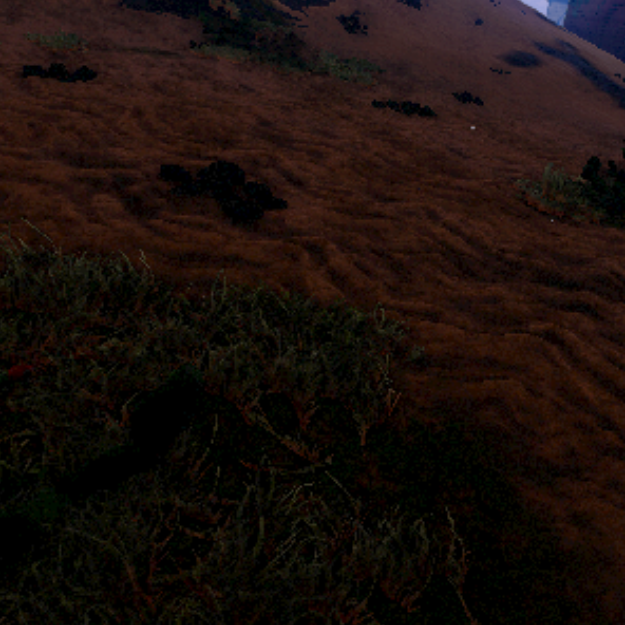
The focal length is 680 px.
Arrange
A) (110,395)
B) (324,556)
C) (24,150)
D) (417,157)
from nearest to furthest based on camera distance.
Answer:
(324,556) < (110,395) < (24,150) < (417,157)

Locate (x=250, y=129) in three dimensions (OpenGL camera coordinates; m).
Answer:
(-0.50, 1.63, -6.33)

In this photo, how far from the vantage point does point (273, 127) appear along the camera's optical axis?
6.62m

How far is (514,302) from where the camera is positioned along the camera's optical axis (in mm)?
3402

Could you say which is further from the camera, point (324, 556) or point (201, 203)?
point (201, 203)

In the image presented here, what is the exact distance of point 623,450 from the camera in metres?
2.29

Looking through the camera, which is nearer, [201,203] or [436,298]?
[436,298]

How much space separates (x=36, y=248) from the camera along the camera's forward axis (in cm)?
329

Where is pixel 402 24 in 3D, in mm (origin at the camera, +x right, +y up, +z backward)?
(2101, 6486, -15293)

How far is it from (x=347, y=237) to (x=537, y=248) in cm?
139

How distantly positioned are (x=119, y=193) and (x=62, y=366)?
2102 mm

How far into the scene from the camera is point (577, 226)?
16.7 ft

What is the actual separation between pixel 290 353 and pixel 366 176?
3392 millimetres

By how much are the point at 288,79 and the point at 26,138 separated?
5696 mm

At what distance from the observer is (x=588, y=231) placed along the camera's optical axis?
16.4ft

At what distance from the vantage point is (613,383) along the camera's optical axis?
9.09 ft

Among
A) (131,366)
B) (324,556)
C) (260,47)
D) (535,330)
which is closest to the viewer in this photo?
(324,556)

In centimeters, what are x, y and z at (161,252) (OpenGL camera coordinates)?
(-69, 28, -346)

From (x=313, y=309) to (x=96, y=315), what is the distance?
81 cm

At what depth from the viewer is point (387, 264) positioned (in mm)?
3661

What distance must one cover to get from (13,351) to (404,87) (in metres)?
10.2

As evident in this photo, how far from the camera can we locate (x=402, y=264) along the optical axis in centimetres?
371

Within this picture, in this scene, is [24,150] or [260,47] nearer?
[24,150]
